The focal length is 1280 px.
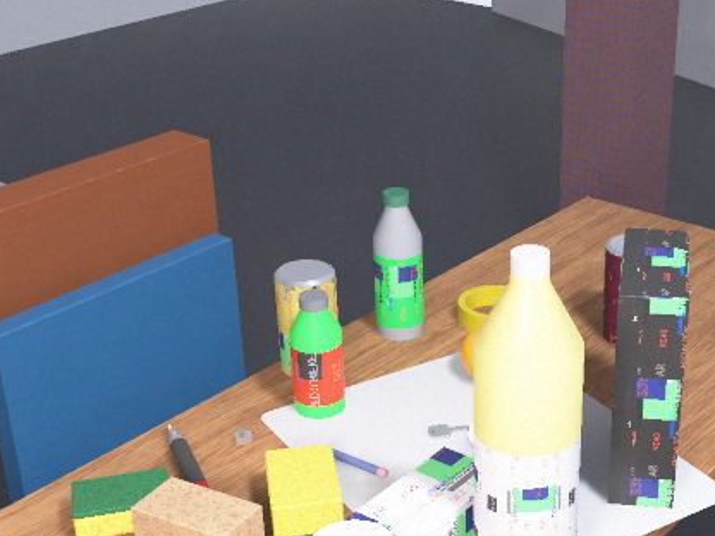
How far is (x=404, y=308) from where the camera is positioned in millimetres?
1499

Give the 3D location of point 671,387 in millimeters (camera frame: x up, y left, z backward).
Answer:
(-107, -280, -1126)

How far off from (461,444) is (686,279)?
310 mm

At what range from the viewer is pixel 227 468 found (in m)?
1.29

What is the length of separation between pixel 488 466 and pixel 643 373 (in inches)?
7.80

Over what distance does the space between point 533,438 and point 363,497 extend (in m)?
0.29

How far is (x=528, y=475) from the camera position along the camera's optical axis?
3.282ft

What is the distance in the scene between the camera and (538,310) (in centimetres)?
96.4

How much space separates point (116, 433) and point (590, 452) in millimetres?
1643

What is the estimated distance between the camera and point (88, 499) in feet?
3.92

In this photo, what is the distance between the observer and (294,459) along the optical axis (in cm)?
121.8

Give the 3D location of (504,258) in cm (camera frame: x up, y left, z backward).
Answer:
(1.3, -19.7, -171.9)

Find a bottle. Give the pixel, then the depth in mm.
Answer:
(526, 442), 988 mm

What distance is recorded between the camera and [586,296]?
5.260 feet

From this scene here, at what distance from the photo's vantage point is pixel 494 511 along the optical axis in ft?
3.37
